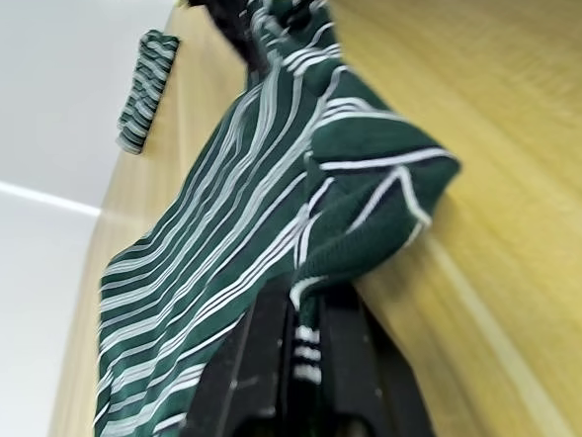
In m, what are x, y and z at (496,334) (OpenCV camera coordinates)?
(0.053, 0.030, 0.073)

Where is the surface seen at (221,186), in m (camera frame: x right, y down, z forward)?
(-0.052, -0.024, 0.230)

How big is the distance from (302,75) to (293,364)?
0.508 feet

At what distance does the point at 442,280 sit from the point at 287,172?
0.325 feet

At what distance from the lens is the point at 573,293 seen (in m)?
0.07

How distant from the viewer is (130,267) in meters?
0.31

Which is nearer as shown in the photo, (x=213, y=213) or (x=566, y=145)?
(x=566, y=145)

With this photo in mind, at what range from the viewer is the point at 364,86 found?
0.14 meters

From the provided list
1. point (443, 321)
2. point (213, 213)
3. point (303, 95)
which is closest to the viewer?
point (443, 321)

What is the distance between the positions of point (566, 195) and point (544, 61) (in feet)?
0.14

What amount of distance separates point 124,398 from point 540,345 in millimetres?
267

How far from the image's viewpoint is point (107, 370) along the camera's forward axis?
0.26 meters

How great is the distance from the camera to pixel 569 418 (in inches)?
2.27

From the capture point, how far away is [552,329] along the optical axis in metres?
0.07

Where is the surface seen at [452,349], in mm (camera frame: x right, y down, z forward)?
(44, 36, 78)

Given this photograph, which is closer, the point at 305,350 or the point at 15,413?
the point at 305,350

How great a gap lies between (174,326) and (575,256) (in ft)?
0.71

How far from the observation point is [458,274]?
82 mm

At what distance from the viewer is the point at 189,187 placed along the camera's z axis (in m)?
0.29

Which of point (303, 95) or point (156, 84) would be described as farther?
point (156, 84)

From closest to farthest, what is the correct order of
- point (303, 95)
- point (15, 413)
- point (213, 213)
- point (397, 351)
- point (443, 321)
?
point (397, 351)
point (443, 321)
point (303, 95)
point (213, 213)
point (15, 413)

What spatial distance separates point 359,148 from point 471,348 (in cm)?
6.2

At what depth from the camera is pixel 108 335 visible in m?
0.28
